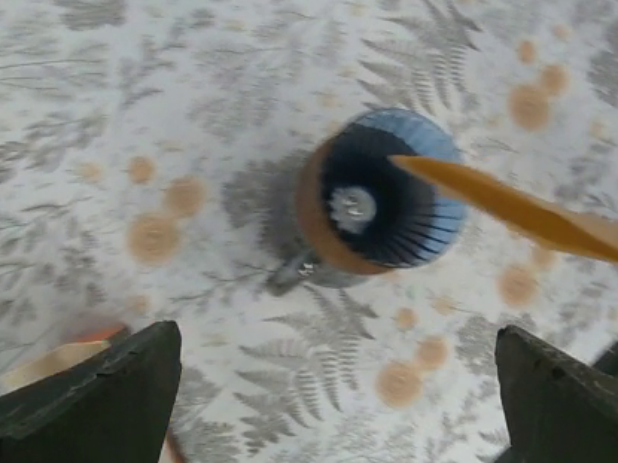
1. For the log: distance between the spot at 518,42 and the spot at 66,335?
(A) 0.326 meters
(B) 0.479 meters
B
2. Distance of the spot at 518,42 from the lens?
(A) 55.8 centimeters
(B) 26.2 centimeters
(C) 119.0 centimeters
A
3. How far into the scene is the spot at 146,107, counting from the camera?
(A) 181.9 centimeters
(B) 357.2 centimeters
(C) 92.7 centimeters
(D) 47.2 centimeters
D
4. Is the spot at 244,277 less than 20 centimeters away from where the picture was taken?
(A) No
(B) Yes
A
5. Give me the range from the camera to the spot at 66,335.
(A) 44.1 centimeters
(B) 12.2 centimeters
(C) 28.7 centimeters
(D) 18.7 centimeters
A
